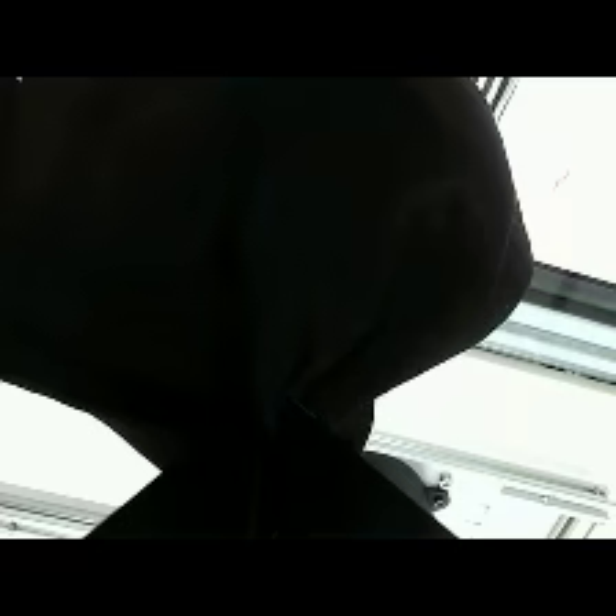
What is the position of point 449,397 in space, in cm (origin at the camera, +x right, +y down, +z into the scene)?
(12.6, 3.9, 43.5)

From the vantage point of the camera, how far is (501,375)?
16.80 inches

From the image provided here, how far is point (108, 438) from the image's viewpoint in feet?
1.502

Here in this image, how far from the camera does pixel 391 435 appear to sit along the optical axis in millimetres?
450

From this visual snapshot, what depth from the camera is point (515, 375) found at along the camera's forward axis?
42.7cm

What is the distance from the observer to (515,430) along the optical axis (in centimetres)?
44.7

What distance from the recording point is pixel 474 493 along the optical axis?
0.472m

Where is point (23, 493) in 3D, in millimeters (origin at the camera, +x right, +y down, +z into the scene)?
(-187, 117, 484)

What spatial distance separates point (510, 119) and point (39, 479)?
0.403 metres

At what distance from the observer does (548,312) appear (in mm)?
405

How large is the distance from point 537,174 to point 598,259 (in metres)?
0.070

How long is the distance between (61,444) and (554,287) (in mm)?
354

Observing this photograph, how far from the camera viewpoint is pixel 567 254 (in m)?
0.386

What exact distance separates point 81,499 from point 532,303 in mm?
354

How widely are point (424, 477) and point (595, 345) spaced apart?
0.148 m

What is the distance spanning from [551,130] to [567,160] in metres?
0.021

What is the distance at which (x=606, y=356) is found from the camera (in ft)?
1.372

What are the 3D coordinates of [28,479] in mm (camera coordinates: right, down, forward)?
(-180, 105, 478)
